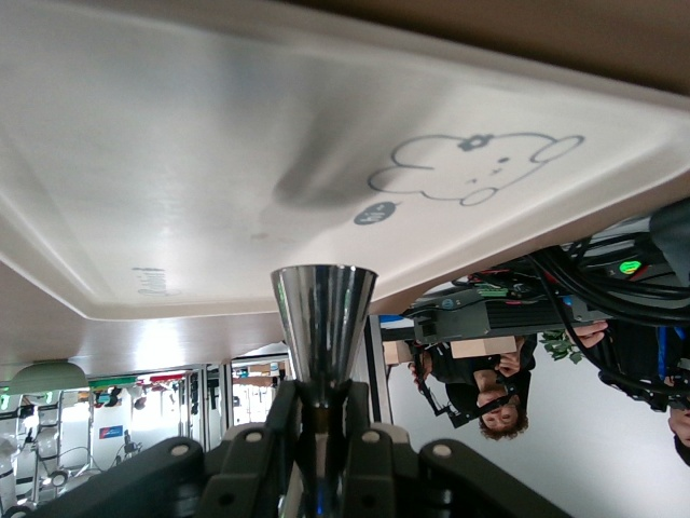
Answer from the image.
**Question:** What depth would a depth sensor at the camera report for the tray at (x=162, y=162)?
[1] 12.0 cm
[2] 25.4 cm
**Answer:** 1

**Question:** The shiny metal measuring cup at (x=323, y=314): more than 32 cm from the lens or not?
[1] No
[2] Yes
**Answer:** 1

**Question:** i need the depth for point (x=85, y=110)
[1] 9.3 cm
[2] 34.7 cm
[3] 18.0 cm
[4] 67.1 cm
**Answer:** 1

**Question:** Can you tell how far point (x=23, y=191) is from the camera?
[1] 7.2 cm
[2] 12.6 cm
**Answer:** 2

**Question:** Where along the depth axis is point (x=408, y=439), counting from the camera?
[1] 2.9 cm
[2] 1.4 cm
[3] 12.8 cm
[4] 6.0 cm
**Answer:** 3

